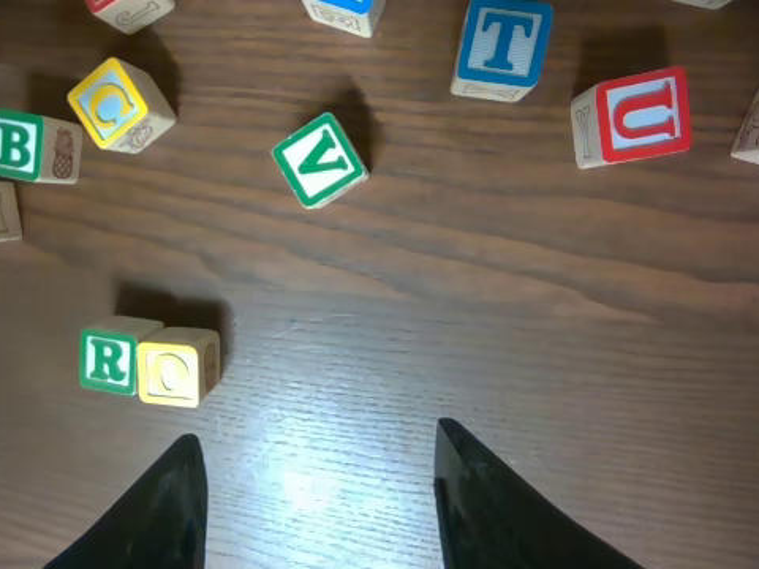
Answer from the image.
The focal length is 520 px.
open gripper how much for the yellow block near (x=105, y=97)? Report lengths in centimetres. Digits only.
3.0
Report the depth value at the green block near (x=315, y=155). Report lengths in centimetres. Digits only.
21.1
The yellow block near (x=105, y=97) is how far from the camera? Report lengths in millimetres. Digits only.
225
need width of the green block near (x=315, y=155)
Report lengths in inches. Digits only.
1.1
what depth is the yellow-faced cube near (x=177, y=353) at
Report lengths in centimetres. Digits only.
23.6
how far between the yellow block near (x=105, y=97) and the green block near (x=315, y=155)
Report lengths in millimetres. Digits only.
98
